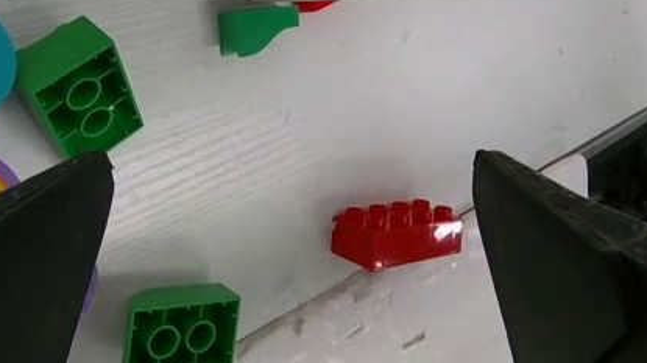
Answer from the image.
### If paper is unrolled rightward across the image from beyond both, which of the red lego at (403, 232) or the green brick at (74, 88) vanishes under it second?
the red lego

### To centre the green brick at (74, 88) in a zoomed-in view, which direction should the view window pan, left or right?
left

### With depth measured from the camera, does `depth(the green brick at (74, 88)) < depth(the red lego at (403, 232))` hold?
yes

